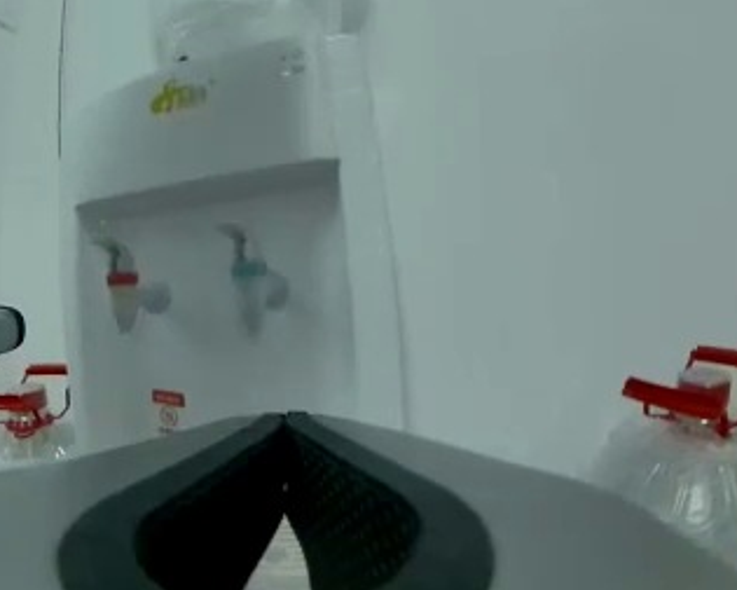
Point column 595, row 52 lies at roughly 46.5cm from the camera.
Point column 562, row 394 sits 53.2cm from the camera.
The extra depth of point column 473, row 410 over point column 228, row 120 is 31.4cm.
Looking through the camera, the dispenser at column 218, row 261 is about 27.3cm away.
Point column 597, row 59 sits 46.6cm from the camera.
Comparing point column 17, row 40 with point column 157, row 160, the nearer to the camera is point column 157, row 160.
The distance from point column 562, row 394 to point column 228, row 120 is 57.5cm.
